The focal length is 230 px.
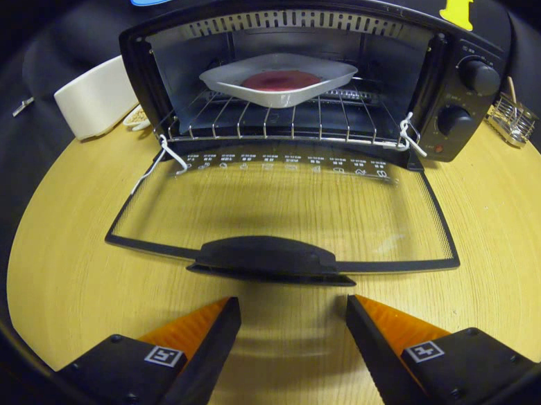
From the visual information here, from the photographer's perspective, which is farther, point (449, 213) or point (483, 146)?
point (483, 146)

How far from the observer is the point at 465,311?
0.371 ft

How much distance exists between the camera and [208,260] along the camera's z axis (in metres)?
0.136

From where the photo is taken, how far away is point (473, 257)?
0.467ft

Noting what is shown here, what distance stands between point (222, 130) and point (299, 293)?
176 millimetres

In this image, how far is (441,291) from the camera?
0.434 ft

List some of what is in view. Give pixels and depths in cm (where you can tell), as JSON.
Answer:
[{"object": "lowered glass door", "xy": [288, 208]}, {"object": "toaster oven", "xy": [455, 100], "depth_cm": 12.8}]

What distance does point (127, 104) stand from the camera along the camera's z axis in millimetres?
349

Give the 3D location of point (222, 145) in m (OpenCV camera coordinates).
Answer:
(-0.051, -0.070, 0.230)

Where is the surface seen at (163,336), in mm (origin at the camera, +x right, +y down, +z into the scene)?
(-57, 77, 86)

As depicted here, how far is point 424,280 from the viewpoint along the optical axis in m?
0.141

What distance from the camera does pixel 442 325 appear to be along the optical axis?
0.112 metres

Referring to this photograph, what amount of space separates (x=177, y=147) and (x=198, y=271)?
5.84 inches

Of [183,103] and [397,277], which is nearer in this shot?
[397,277]

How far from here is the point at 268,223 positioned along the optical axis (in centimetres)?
18.2

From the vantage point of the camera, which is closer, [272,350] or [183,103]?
[272,350]

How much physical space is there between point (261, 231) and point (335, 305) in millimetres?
85

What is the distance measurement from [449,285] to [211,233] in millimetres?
206
